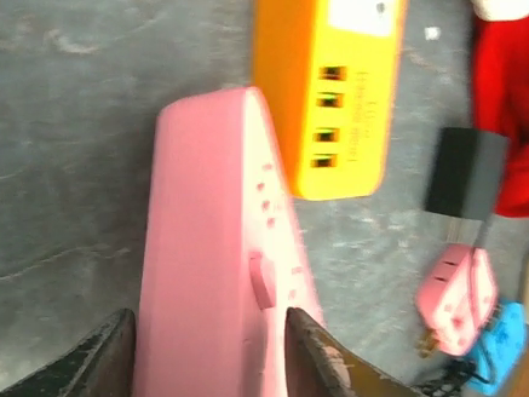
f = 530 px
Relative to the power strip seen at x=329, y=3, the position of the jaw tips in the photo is lower.
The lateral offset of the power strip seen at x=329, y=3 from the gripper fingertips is 41 mm to the right.
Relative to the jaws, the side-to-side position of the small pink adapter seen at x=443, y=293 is 138 mm to the right.
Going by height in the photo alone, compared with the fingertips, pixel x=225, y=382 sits lower.
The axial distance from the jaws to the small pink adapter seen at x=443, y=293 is 97 mm.
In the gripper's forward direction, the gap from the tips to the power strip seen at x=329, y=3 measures 95 mm.
